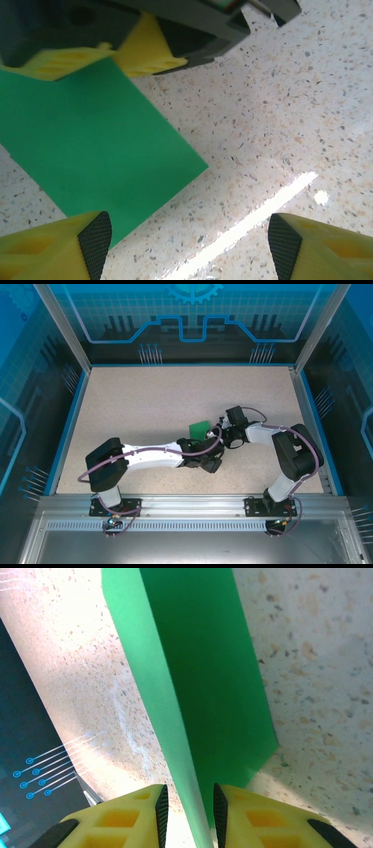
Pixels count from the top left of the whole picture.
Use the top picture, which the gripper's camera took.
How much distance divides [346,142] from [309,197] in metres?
0.05

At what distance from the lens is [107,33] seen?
0.06 m

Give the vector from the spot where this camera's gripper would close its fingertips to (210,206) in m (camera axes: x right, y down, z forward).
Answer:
(0.015, 0.011, 0.061)

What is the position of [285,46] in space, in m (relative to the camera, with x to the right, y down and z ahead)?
(0.070, -0.066, 0.159)

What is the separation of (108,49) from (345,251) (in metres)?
0.10

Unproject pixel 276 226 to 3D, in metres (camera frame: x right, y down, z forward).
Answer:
(0.034, 0.033, 0.086)

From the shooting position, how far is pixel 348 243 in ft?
0.22

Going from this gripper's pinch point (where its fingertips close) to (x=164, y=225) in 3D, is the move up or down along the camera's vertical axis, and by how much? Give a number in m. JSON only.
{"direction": "down", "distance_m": 0.023}

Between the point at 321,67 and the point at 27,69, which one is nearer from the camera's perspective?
the point at 27,69

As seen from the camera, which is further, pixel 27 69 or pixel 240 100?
pixel 240 100

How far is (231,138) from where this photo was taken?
156 millimetres

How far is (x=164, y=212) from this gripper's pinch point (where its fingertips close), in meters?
0.06

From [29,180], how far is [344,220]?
0.712 ft

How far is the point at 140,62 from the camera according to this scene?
10.1 centimetres

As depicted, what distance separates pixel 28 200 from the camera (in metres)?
0.15

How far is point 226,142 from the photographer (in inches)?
6.12

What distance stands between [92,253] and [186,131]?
0.310 feet

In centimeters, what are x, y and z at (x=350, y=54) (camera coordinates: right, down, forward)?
(11.8, -6.1, 16.1)

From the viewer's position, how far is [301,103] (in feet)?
0.52

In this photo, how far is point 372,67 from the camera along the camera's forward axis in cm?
16.2

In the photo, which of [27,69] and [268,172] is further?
[268,172]

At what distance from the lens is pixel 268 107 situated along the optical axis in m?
0.16

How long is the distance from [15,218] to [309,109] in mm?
212

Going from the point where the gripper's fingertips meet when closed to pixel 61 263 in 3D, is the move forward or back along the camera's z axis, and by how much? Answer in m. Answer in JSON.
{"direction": "back", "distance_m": 0.033}

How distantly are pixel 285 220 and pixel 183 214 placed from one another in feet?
0.28
